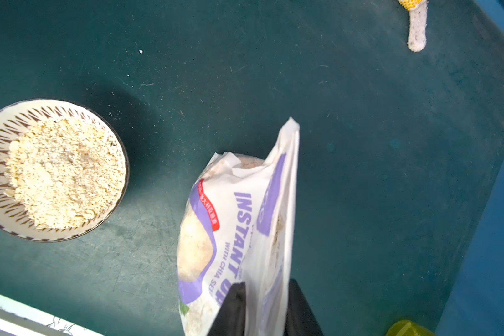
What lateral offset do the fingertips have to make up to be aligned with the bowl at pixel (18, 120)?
left 20.8 centimetres
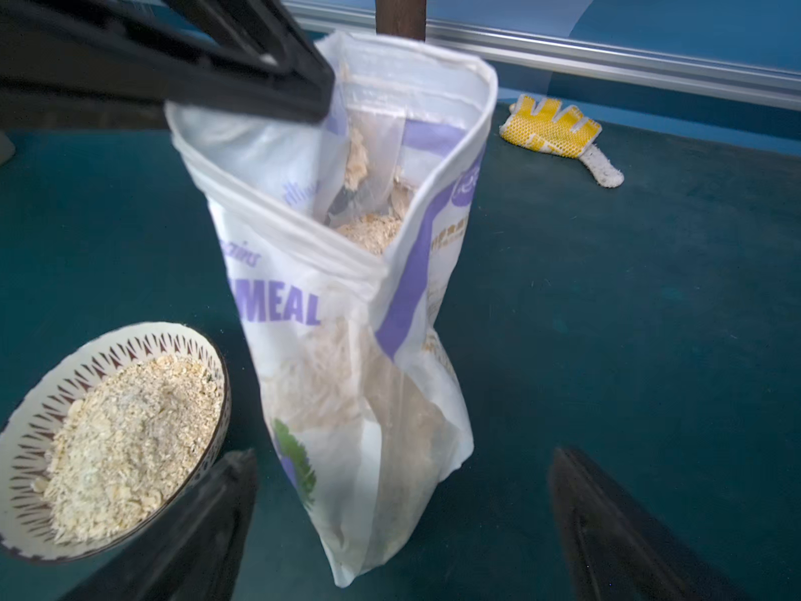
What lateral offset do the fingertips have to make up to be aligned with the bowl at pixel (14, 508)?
left 18.7 centimetres
